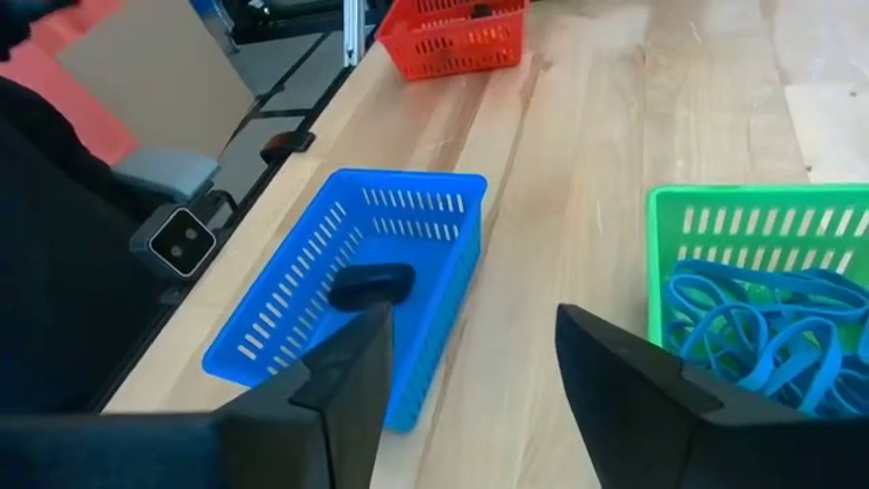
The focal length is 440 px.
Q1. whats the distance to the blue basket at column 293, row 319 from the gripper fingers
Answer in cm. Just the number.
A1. 19.1

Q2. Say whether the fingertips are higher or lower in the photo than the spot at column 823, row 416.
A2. higher

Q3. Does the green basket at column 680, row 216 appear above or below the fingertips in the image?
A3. above

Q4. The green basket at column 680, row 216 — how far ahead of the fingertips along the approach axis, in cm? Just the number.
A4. 11.6

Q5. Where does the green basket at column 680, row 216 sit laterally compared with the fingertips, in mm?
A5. 114 to the right

